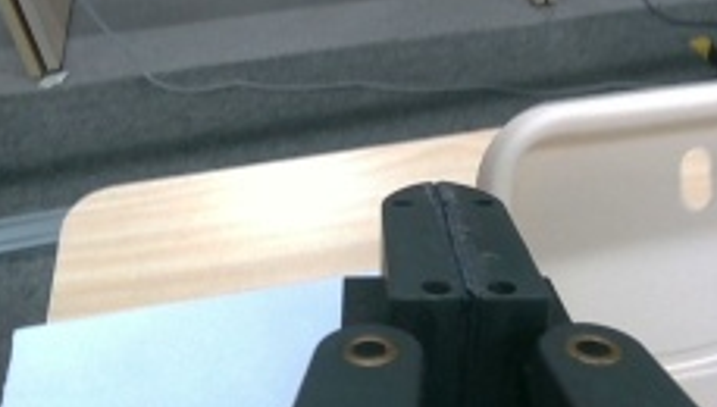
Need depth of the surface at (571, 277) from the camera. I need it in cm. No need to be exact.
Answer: 14 cm
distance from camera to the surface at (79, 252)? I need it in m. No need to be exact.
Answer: 0.32 m
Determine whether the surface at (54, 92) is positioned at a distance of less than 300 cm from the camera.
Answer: yes
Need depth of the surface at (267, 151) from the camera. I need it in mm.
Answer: 1338 mm
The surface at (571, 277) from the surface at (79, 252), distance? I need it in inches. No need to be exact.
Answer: 10 in
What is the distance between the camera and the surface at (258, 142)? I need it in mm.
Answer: 1358 mm
